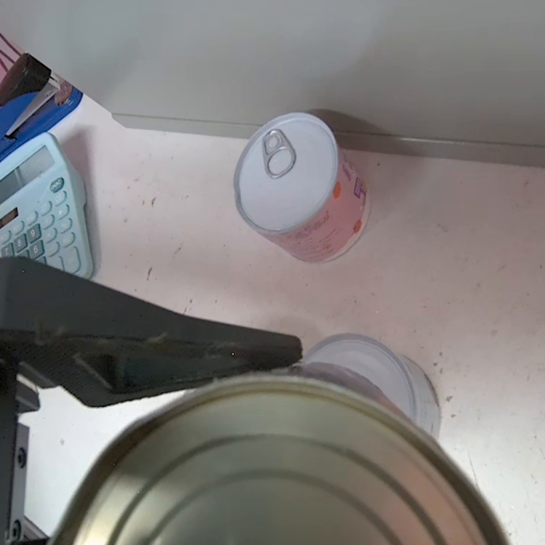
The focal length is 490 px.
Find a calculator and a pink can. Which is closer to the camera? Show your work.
Calculator: pixel (32, 187), depth ≈ 49.8 cm
Pink can: pixel (298, 190), depth ≈ 30.0 cm
Compare the depths: 30.0 < 49.8
Closer: pink can
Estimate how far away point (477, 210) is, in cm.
30.3
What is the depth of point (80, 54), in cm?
36.2
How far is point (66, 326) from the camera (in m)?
0.118
